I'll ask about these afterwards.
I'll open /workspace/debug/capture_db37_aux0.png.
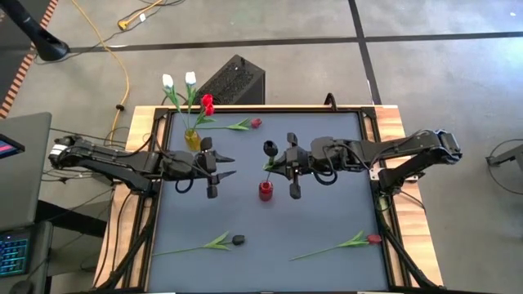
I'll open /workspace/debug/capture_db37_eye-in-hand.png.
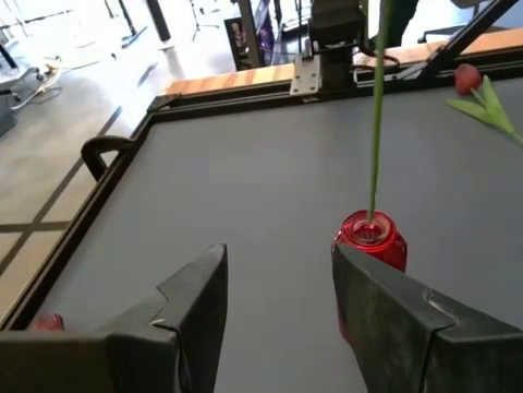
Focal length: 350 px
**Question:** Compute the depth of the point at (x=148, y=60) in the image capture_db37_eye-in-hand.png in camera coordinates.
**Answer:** Approx. 3.55 metres.

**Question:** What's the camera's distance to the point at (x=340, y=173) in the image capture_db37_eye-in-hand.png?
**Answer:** Approx. 0.49 metres.

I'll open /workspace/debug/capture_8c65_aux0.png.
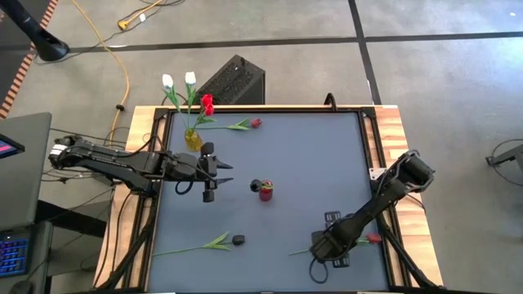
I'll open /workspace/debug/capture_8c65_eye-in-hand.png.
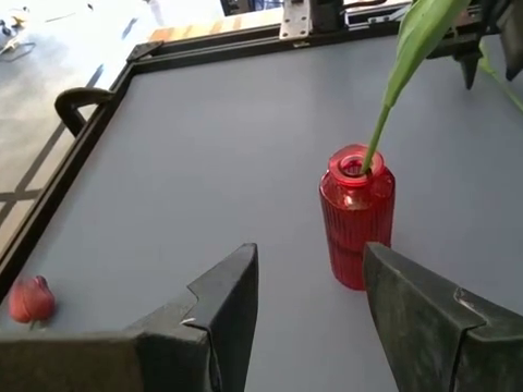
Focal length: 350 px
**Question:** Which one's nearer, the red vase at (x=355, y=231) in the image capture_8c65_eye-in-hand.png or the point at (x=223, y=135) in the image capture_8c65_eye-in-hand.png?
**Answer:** The red vase at (x=355, y=231) in the image capture_8c65_eye-in-hand.png.

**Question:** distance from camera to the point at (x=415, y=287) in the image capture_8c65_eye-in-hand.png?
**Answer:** Approx. 0.07 metres.

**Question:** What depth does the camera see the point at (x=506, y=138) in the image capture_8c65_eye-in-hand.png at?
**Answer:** Approx. 0.38 metres.

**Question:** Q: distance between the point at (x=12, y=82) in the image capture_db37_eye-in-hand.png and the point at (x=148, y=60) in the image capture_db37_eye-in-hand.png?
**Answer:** Approx. 1.40 metres.

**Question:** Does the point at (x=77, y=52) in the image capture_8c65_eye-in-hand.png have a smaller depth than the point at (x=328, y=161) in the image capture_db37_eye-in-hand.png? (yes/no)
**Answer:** No.

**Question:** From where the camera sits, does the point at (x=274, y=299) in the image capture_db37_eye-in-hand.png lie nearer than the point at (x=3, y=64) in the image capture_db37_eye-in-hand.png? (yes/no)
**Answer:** Yes.

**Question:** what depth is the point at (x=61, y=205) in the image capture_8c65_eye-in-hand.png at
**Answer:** Approx. 0.47 metres.

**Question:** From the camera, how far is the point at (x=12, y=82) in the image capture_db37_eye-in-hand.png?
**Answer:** Approx. 3.46 metres.

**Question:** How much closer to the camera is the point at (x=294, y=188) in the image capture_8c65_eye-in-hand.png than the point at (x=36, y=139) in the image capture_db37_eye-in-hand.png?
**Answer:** 2.36 metres.

